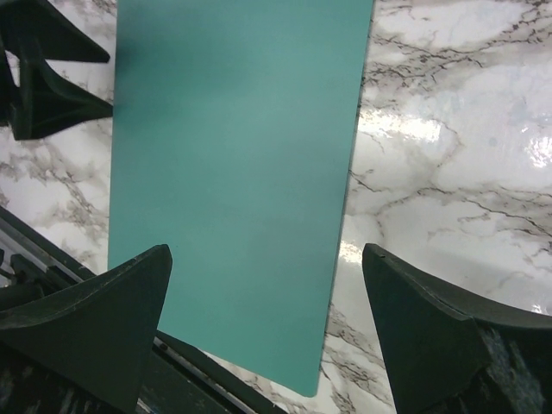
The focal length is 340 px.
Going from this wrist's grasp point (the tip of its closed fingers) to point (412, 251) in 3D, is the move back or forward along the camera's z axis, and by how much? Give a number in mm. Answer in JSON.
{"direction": "forward", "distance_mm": 58}

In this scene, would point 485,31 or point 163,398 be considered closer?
point 485,31

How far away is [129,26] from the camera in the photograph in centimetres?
33.0

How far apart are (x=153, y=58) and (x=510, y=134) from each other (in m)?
0.290

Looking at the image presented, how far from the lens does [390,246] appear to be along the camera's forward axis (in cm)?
21.4

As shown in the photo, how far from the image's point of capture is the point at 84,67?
1.243 ft

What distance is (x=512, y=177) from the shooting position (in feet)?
0.583

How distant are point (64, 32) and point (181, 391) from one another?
13.72 inches

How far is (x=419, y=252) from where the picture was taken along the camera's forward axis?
205 millimetres

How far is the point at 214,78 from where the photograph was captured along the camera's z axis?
279mm

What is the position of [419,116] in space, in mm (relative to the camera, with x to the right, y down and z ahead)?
(84, -55, 200)

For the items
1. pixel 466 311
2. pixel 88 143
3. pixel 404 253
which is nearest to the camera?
pixel 466 311

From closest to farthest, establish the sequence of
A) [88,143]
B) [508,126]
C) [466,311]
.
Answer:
[466,311], [508,126], [88,143]

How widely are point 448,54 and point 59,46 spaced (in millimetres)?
320

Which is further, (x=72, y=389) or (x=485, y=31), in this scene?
(x=485, y=31)

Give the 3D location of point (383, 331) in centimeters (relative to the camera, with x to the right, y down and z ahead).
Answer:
(3.8, 4.4, 12.1)

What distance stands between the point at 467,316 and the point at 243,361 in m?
0.248

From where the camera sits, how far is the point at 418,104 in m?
0.200

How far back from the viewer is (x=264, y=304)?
269 mm

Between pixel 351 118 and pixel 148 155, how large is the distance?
193 millimetres

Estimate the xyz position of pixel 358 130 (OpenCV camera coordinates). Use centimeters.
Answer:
(5.2, -5.1, 22.0)

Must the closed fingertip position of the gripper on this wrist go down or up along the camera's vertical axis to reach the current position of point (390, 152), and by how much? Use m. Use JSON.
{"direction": "up", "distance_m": 0.055}

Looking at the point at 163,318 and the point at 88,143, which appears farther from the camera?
the point at 88,143

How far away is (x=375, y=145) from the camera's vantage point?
0.215m

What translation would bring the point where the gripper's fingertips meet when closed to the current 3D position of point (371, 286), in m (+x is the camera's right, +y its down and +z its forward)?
(0.043, 0.012, -0.013)

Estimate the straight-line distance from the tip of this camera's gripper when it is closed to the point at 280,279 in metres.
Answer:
0.116

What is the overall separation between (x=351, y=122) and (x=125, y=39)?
255 mm
